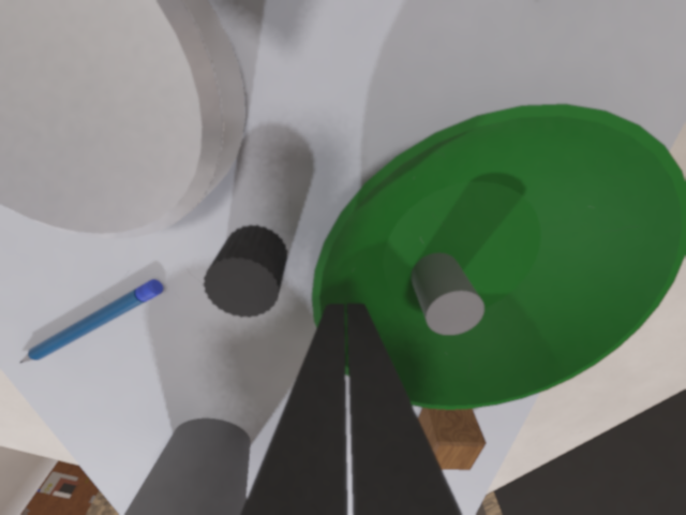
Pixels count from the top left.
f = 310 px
please estimate depth for the cup located at x=197, y=472
Tell me briefly.
Answer: I'd estimate 6.9 inches.
Give the depth of the cube located at x=453, y=437 relative to the camera. Tell me briefly.
Answer: Somewhere near 7.1 inches.
Which is the closer of the two, the pen located at x=95, y=320 or the cap located at x=247, y=271? Tell me briefly.
Answer: That's the cap.
Tell me the distance from the camera to the bowl located at x=525, y=239. Tell me briefly.
Answer: Its depth is about 5.4 inches.
Pixel x=105, y=57 and pixel x=283, y=388: which one is nearer to the camera? Tell me briefly.
Answer: I'd say pixel x=105, y=57.
Report the depth value at pixel x=89, y=166. Tell me briefly.
Answer: I'd estimate 3.4 inches.
Along the viewing direction, how far away is pixel x=451, y=117? Tell me briefly.
Answer: Depth: 4.5 inches.
Tell me the distance from the viewpoint to pixel x=162, y=93. Tell me briefly.
Answer: Somewhere near 3.1 inches.
